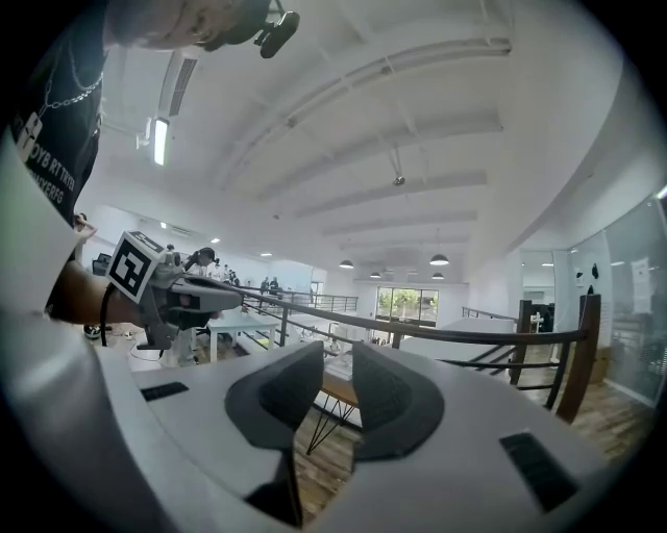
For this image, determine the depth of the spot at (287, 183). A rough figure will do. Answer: 371 cm
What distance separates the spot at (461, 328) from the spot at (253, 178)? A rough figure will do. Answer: 551 cm
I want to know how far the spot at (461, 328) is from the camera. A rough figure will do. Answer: 199 cm
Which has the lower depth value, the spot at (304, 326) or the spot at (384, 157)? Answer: The spot at (304, 326)
